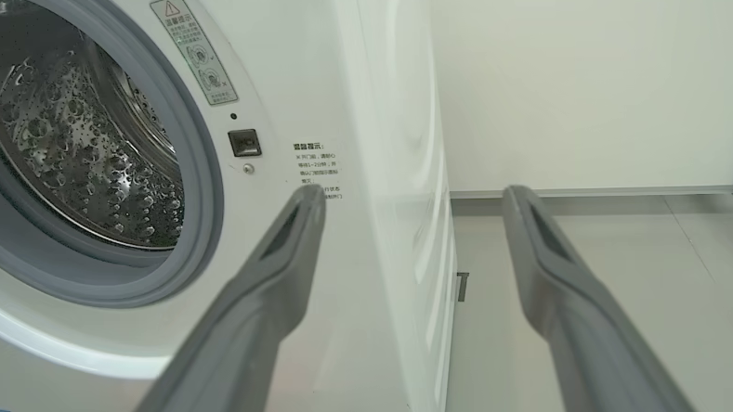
- camera depth of the point at (361, 372) (mm): 386
- straight-line distance the point at (706, 252) to the point at (113, 322) (mm): 857
- the point at (506, 285) z distance from camera (mm): 764
- the point at (706, 252) depth (from camera) (mm): 740
